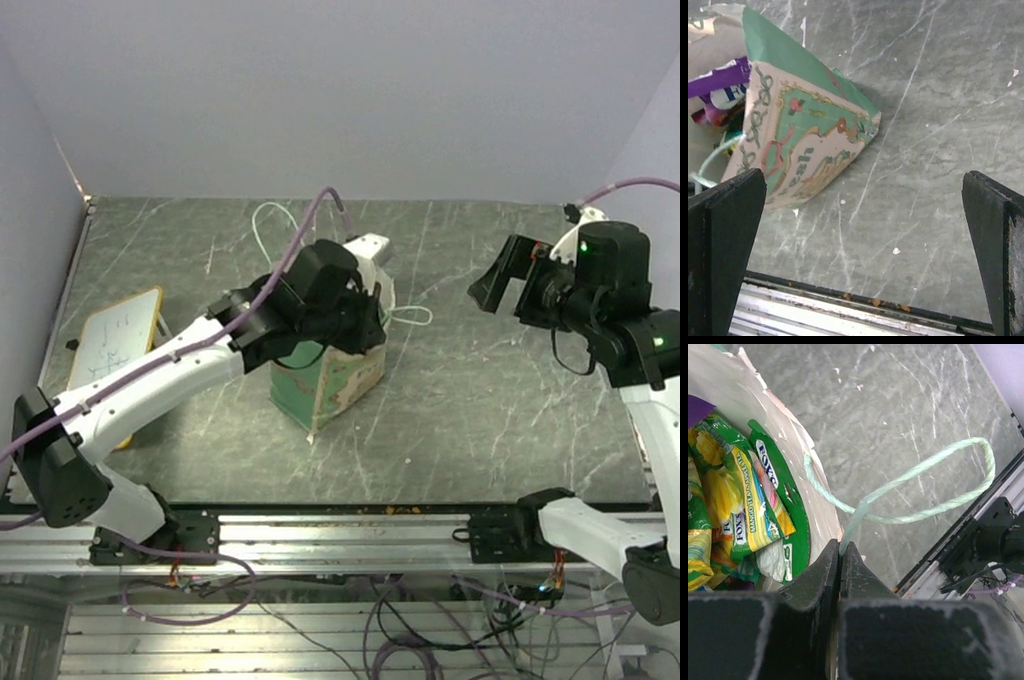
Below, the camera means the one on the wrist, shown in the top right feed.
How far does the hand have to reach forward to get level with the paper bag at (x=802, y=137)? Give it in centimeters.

12.7 cm

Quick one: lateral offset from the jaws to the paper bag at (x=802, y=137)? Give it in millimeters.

71 mm left

